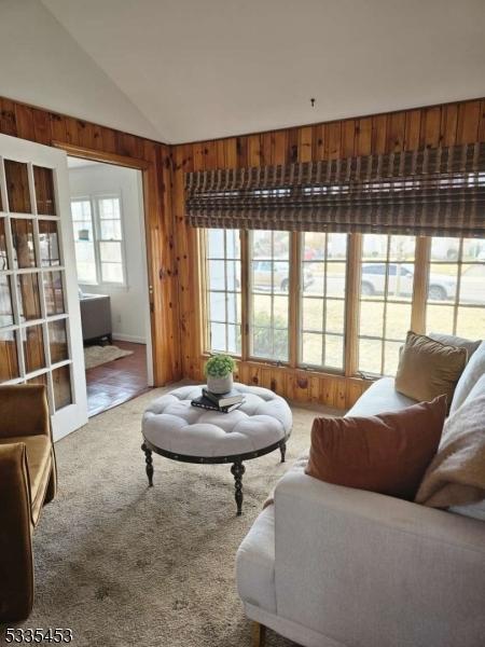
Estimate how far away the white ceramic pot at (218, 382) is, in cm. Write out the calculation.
Opposite edges: (206, 383), (233, 383)
Actual span ~ 15.9 cm
Span in pixels = 233 - 206 = 27 px
Focal length ~ 430 px
Distance from the camera = focal length * actual span / span in pixels = 430 * 15.9 / 27 = 253.2 cm
